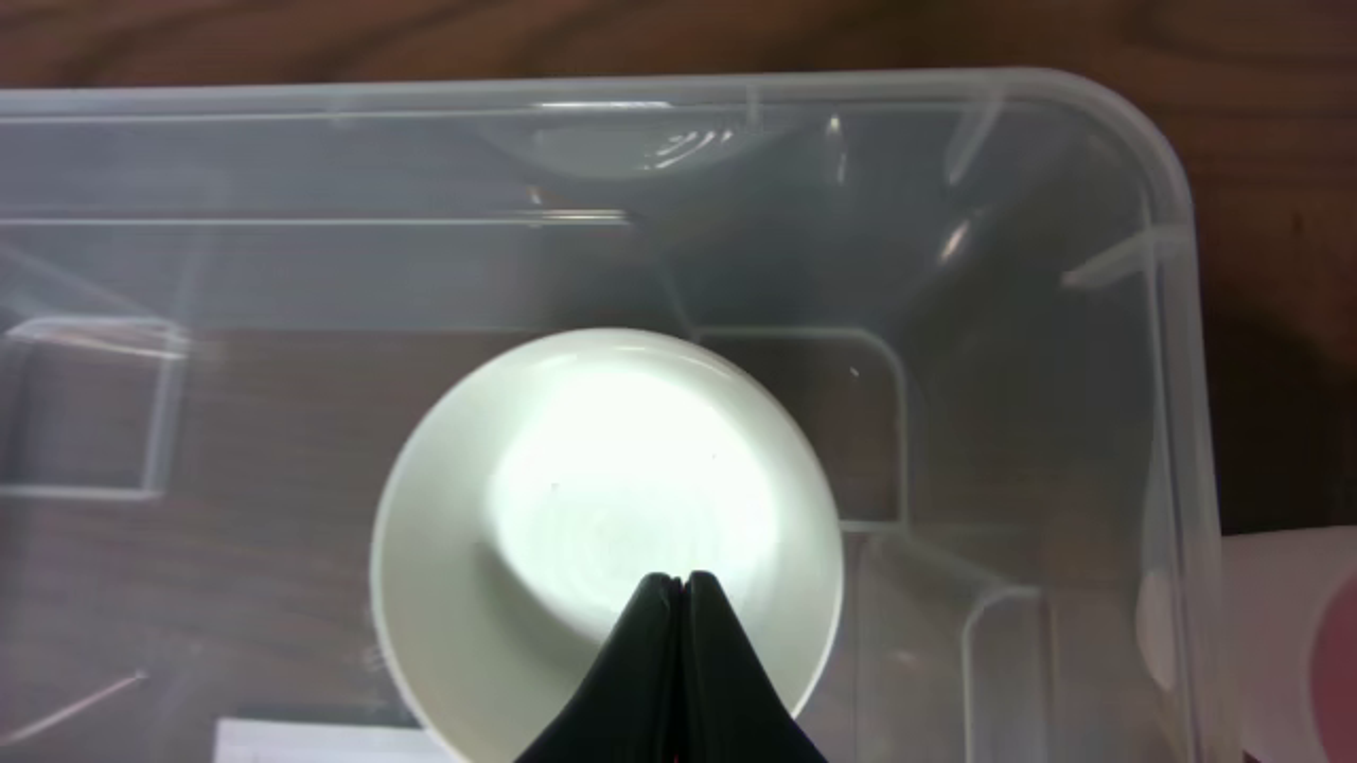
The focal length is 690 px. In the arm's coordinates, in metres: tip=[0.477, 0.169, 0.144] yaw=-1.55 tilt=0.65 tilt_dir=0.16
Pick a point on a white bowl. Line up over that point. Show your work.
White bowl: pixel (524, 465)
Spot straight below the gripper: (718, 567)
Error right in the picture ≈ -0.053 m
Error up in the picture ≈ 0.031 m
Picture right, in the arm's axes = (cos(yaw), sin(yaw)) = (cos(-1.55), sin(-1.55)) = (0.021, -1.000)
Picture up, in the arm's axes = (-sin(yaw), cos(yaw)) = (1.000, 0.021)
Move = error right * picture right + error up * picture up = -0.053 * (0.021, -1.000) + 0.031 * (1.000, 0.021) = (0.030, 0.054) m
Target = tip + move = (0.477, 0.169) + (0.030, 0.054) = (0.507, 0.223) m
Distance to move = sqrt(0.030^2 + 0.054^2) = 0.062 m
Lined up before moving (within 0.02 m)? 0.062 >= 0.02, so no
